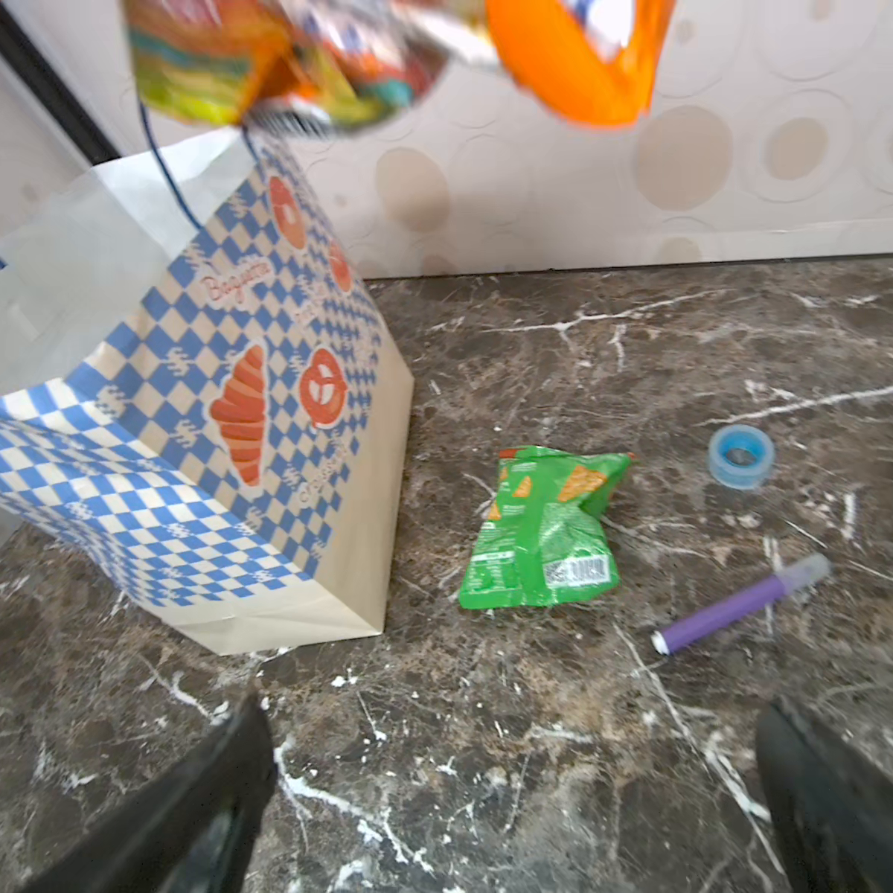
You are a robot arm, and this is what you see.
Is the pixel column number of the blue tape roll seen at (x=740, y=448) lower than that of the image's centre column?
no
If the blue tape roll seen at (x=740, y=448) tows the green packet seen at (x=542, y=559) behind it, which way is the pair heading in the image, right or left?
right
